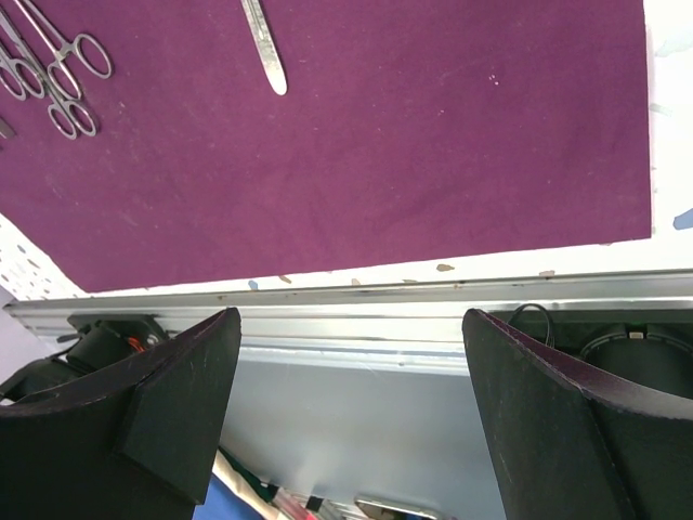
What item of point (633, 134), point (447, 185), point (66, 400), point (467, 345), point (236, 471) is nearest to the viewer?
point (66, 400)

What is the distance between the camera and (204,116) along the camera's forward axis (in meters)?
0.28

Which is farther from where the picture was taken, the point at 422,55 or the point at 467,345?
the point at 422,55

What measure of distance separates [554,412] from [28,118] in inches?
17.31

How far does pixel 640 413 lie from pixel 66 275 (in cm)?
62.4

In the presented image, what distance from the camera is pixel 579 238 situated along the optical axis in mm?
245

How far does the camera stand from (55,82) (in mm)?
311

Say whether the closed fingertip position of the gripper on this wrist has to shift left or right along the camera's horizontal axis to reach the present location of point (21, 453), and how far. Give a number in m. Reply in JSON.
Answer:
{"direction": "left", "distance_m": 0.040}

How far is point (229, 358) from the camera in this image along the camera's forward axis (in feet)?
0.44

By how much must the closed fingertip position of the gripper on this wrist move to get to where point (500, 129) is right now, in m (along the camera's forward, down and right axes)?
(0.070, -0.089, 0.077)

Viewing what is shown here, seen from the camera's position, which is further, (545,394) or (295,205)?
(295,205)

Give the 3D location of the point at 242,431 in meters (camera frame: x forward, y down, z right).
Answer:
(0.689, 0.268, -0.184)

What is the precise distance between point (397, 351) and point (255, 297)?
148 mm

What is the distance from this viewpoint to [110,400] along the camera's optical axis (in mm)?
71

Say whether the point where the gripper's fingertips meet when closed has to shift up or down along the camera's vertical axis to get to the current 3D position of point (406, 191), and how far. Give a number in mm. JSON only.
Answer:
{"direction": "up", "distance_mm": 65}

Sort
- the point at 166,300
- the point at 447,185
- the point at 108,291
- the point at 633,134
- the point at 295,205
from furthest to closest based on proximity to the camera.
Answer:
1. the point at 108,291
2. the point at 166,300
3. the point at 295,205
4. the point at 447,185
5. the point at 633,134

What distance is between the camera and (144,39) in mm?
259

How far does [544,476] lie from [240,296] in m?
0.37

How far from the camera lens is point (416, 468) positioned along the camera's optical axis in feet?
1.79

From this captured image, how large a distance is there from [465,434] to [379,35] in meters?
0.39

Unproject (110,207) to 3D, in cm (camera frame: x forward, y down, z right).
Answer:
(39.5, -5.5, -22.8)

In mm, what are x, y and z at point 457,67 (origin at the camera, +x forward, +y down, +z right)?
(207, -97, 50)

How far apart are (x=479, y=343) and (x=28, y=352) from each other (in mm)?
893

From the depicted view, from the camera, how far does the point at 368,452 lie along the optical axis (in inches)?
22.13

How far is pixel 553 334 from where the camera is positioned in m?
0.29

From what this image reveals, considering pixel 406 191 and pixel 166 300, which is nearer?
pixel 406 191

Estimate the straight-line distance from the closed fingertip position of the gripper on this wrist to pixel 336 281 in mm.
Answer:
205
